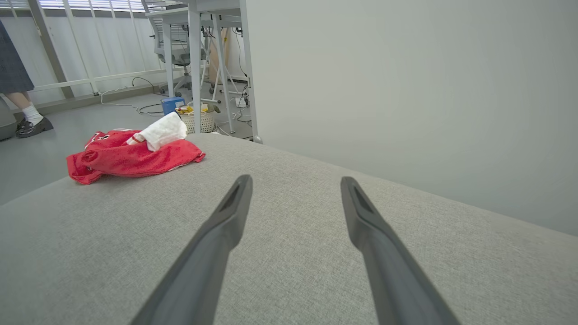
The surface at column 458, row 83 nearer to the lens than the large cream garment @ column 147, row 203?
I can't spot any large cream garment.
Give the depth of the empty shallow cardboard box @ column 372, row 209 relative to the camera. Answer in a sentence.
I don't see the empty shallow cardboard box anywhere in the frame.
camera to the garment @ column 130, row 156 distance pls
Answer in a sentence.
From the viewpoint of this photo, the garment @ column 130, row 156 is 34.8 centimetres away.
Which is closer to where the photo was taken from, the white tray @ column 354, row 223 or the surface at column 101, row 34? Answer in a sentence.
I can't spot any white tray.
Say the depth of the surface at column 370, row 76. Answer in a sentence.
Looking through the camera, the surface at column 370, row 76 is about 51.9 centimetres away.
